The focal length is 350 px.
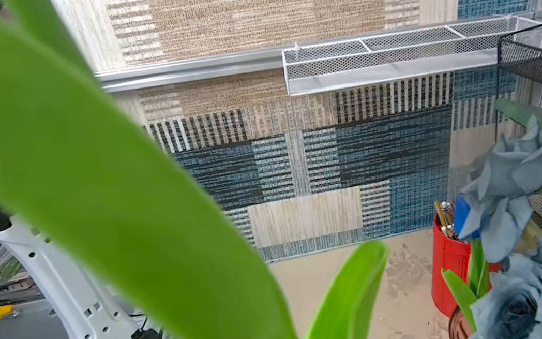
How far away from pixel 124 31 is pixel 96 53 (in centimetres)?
6.0

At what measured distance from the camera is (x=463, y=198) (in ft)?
0.75

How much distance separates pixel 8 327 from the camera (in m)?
0.78

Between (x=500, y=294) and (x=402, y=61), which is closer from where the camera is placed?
(x=500, y=294)

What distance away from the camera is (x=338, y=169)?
0.75 metres

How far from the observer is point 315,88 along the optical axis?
1.866 ft

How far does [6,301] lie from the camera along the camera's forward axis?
83.5 cm

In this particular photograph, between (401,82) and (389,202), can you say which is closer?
(401,82)

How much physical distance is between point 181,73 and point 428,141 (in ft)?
1.65

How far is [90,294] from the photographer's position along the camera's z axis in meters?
0.45

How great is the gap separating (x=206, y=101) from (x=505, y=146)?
562 mm

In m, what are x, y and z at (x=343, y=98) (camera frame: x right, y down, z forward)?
(0.148, -0.130, 0.678)

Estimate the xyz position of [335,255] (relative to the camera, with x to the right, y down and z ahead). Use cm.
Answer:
(14.5, 17.5, 74.4)

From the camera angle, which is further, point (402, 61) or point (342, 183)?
point (342, 183)

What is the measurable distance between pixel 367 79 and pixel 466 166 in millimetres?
360

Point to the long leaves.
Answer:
(62, 174)

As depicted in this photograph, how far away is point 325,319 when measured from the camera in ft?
0.29

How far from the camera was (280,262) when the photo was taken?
0.77 m
